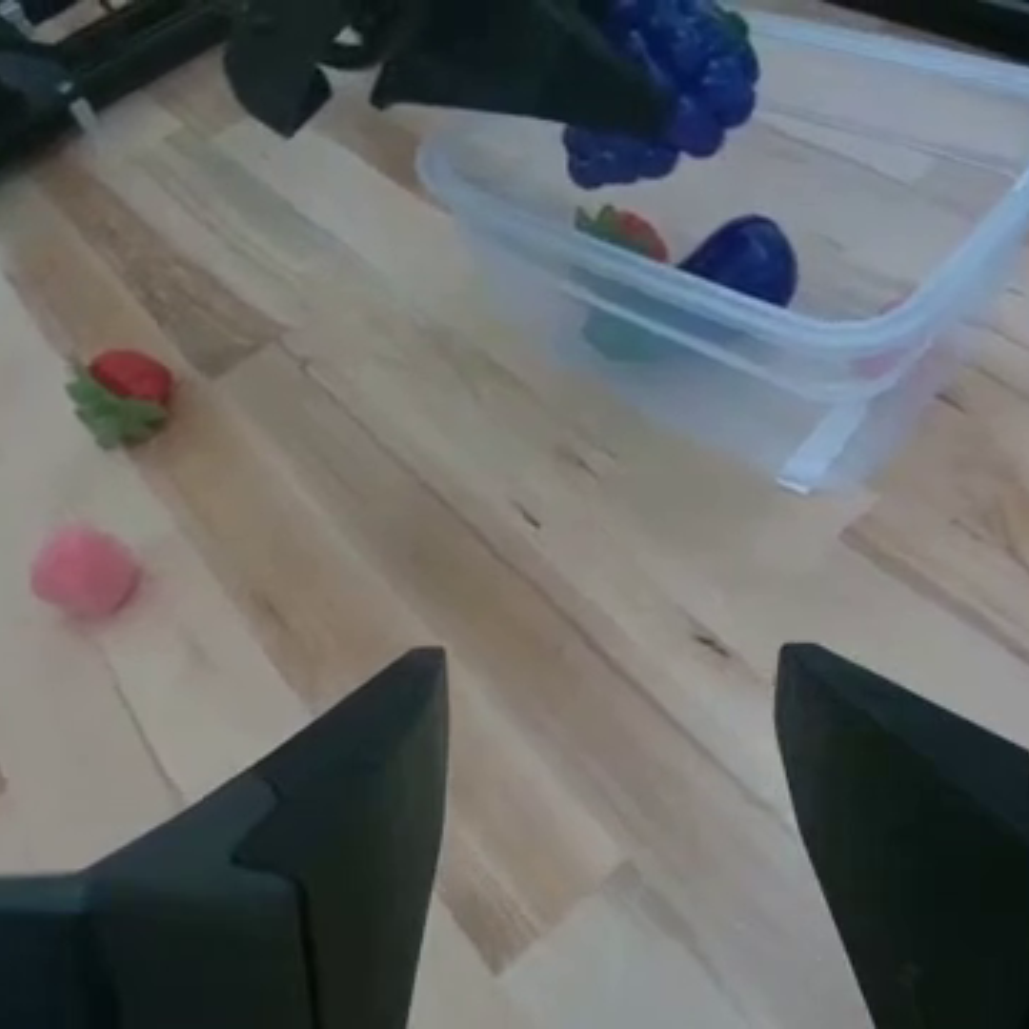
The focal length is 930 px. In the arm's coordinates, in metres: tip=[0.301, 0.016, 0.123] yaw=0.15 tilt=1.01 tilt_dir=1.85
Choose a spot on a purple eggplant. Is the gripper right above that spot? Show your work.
Purple eggplant: at (741, 258)
Where the gripper would land: (687, 947)
Gap right in the picture ≈ 0.040 m
Gap up in the picture ≈ 0.204 m
Picture right, in the arm's axes = (cos(yaw), sin(yaw)) = (cos(0.15), sin(0.15)) = (0.989, 0.149)
Picture up, in the arm's axes = (-sin(yaw), cos(yaw)) = (-0.149, 0.989)
Move = gap right * picture right + gap up * picture up = 0.040 * (0.989, 0.149) + 0.204 * (-0.149, 0.989) = (0.009, 0.208) m
Target = tip + move = (0.301, 0.016) + (0.009, 0.208) = (0.310, 0.224) m
Length of the move = sqrt(0.009^2 + 0.208^2) = 0.208 m
Lined up (within 0.02 m)? 0.208 >= 0.02, so no
